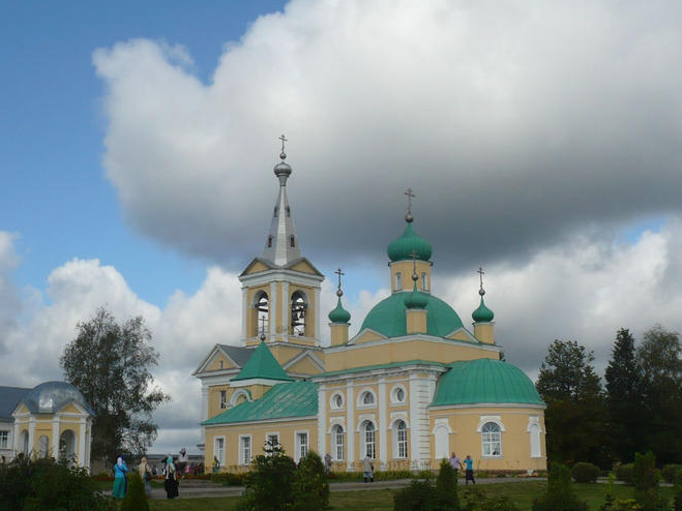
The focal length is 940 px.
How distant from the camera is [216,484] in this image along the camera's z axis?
43908 mm

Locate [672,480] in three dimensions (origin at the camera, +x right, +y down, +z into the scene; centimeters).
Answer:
(1525, 1037, 4333)

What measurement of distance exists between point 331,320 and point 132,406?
13956mm

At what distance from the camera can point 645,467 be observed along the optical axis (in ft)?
93.2

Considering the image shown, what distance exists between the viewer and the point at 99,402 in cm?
5904

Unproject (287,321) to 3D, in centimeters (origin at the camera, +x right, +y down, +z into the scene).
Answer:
(-449, 551, 7896)

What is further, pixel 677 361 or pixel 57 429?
pixel 677 361

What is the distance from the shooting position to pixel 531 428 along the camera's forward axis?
155 feet

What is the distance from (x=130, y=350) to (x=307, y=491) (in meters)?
44.1

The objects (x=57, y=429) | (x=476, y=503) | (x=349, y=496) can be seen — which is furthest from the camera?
(x=57, y=429)

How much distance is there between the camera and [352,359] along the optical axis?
54.2 metres

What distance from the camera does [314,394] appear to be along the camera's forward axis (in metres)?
58.9

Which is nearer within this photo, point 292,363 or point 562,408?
point 562,408

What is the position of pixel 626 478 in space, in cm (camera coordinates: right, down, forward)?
(1240, 969, 4086)

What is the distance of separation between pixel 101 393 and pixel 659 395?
3542 cm

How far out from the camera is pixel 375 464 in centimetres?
5095

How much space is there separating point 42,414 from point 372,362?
17.6 meters

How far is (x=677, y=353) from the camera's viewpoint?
69112 millimetres

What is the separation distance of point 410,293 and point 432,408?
24.5 feet

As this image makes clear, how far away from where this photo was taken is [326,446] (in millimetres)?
54241

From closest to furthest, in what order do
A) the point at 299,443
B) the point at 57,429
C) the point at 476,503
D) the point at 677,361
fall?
the point at 476,503, the point at 57,429, the point at 299,443, the point at 677,361

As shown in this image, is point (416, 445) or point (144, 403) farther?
point (144, 403)

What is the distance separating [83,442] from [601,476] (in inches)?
1169
